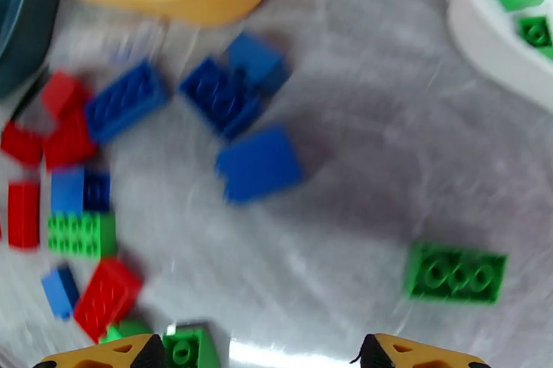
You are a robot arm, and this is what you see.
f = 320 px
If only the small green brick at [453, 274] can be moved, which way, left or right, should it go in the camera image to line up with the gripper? left
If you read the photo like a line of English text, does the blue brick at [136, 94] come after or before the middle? before
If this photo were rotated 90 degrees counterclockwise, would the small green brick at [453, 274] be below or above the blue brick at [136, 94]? above
